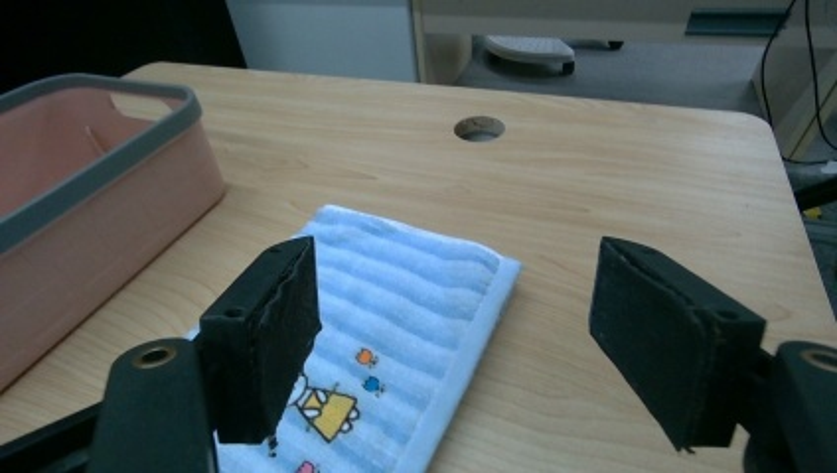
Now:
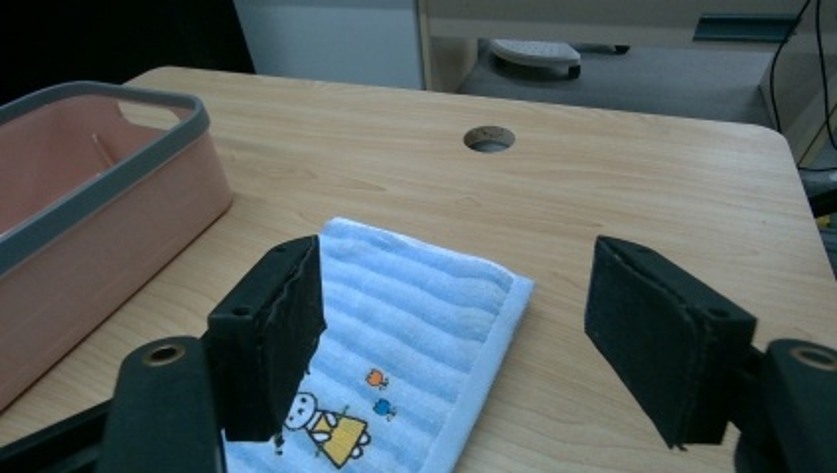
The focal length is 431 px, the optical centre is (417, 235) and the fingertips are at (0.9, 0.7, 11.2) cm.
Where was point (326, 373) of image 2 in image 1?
[317, 352]
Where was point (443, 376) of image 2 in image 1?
[431, 353]
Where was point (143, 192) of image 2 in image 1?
[135, 179]
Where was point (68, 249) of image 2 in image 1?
[61, 235]
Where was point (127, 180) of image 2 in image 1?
[119, 168]
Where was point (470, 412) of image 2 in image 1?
[457, 388]
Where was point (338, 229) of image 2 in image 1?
[329, 216]
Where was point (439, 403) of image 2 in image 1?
[427, 379]
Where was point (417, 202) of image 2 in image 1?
[408, 189]
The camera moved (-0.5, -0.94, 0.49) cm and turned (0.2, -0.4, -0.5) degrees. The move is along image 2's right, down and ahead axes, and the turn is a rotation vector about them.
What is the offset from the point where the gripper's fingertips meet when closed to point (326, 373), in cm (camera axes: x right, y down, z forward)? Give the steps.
Match in image 1: (317, 352)
Lens distortion: small
With the camera's turn undone = (317, 352) rotated by (-0.2, 0.4, 0.5) degrees = (319, 353)
Disparity in y = 353 - 373 = -20 px
Pixels from centre = 353 - 235 = 118 px
Depth = (focal length · move down - pixels from centre · move ahead) / disparity = (431 · (-0.94) - 118 · 0.49) / (-20) = (-405.14 - 57.82) / (-20) = -462.96 / (-20) = 23.1 cm
Right of the camera = (x - centre x) · depth / focal length = (326 - 417) · 23.1 / 431 = -4.9 cm
Down from the camera = (y - centre y) · depth / focal length = (373 - 235) · 23.1 / 431 = 7.4 cm
Offset = (right, down, depth) - fingertips = (-4.9, 7.4, 23.1) - (0.9, 0.7, 11.2) = (-5.8, 6.7, 11.9) cm
Between the fingers? no
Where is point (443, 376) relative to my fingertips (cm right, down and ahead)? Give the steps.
Match in image 1: (431, 353)
Lens distortion: small
With the camera's turn undone = (431, 353) rotated by (-0.2, 0.4, 0.5) degrees = (433, 355)
Disparity in y = 355 - 376 = -21 px
Pixels from centre = 355 - 235 = 120 px
Depth = (focal length · move down - pixels from centre · move ahead) / disparity = (431 · (-0.94) - 120 · 0.49) / (-21) = (-405.14 - 58.8) / (-21) = -463.94 / (-21) = 22.1 cm
Right of the camera = (x - centre x) · depth / focal length = (443 - 417) · 22.1 / 431 = 1.3 cm
Down from the camera = (y - centre y) · depth / focal length = (376 - 235) · 22.1 / 431 = 7.2 cm
Offset = (right, down, depth) - fingertips = (1.3, 7.2, 22.1) - (0.9, 0.7, 11.2) = (0.4, 6.5, 10.9) cm
Between the fingers? no
